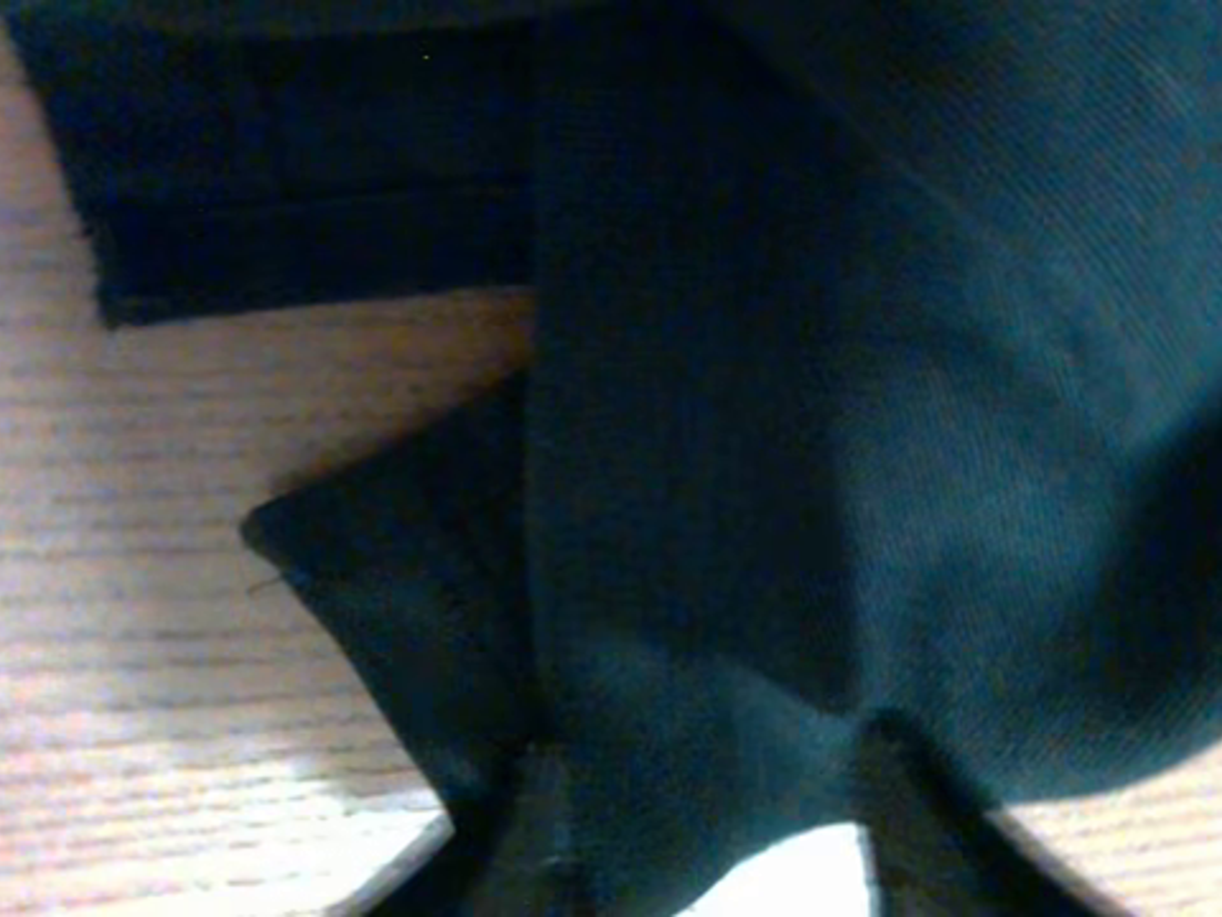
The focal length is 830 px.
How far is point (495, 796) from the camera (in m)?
0.071
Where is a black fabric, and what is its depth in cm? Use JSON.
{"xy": [296, 169], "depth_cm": 7.5}
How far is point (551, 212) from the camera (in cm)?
8.0
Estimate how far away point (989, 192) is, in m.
0.085
